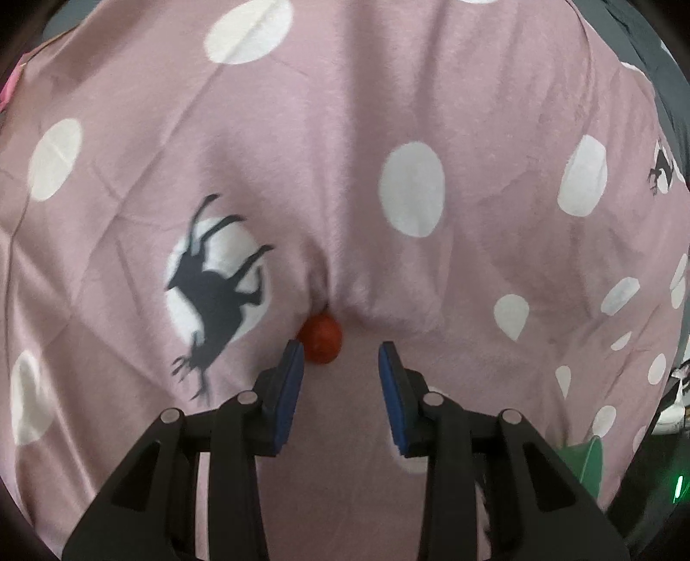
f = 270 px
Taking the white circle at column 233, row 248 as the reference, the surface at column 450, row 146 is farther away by 40 millimetres.
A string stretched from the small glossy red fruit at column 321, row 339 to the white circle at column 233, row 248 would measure 71 millimetres.
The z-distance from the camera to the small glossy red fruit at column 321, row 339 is 151 millimetres.
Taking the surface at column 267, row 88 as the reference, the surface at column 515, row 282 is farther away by 110 millimetres.
